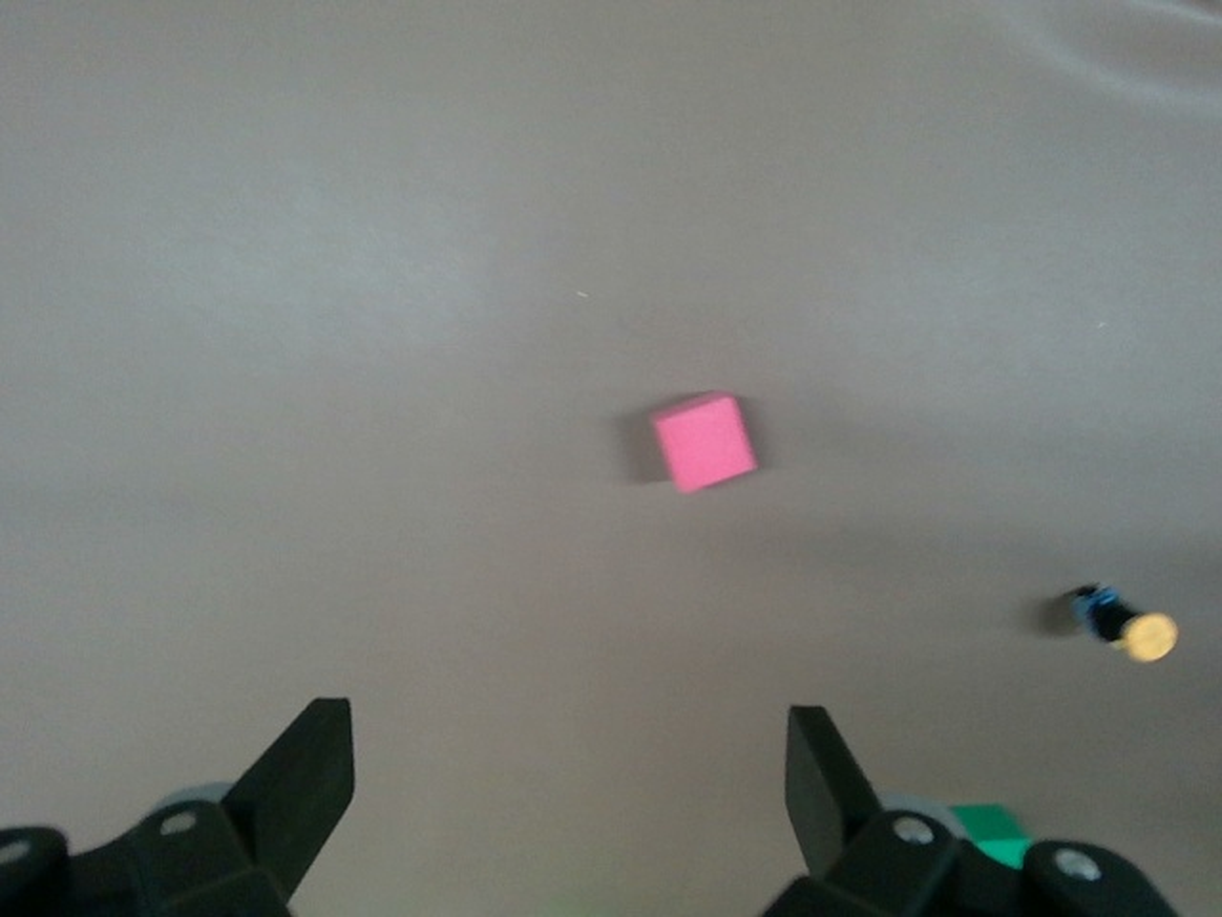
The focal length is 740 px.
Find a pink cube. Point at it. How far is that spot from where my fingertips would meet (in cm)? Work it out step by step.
Where the fingertips would meet: pixel (570, 746), depth: about 16.4 cm
Pink cube: pixel (701, 434), depth: about 55.9 cm
Ahead = object depth - fingertip depth = 55.9 - 16.4 = 39.5 cm
Right of the fingertips: about 7.4 cm
Down from the fingertips: about -8.6 cm
Distance = sqrt(ahead^2 + right^2 + down^2) = sqrt(39.5^2 + 7.4^2 + (-8.6)^2) = 41.1 cm
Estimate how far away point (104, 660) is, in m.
0.639
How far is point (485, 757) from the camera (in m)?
0.663
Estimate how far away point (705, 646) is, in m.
0.651
